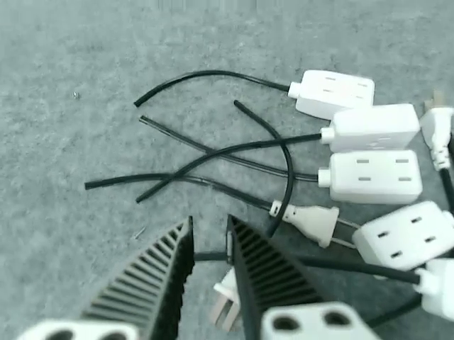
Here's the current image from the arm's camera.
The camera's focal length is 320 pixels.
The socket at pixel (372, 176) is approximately 2.9 cm in width.
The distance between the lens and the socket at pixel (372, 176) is 17.2 cm.
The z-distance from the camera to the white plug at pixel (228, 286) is 15.7 cm.
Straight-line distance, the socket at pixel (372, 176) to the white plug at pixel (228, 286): 9.5 cm.
